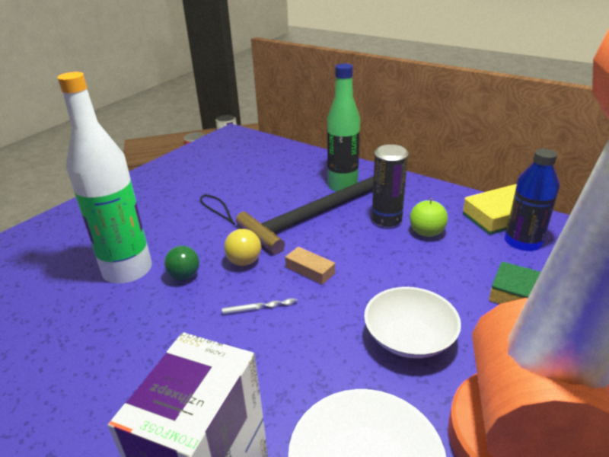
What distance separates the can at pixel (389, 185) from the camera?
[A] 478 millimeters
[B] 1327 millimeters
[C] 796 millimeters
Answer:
C
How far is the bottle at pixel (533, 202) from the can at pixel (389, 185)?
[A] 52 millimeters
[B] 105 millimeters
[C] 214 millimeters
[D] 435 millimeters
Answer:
C
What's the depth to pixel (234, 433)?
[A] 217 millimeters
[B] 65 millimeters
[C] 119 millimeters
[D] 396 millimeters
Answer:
D
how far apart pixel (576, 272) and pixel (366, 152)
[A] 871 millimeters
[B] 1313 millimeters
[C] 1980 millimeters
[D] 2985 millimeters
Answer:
A
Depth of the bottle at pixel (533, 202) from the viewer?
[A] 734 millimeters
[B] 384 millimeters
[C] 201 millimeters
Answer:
A
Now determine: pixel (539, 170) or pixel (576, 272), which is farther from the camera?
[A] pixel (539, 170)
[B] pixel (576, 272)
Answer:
A
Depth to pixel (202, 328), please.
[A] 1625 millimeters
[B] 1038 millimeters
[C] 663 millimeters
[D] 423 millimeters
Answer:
C
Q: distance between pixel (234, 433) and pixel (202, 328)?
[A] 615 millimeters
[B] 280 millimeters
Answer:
B
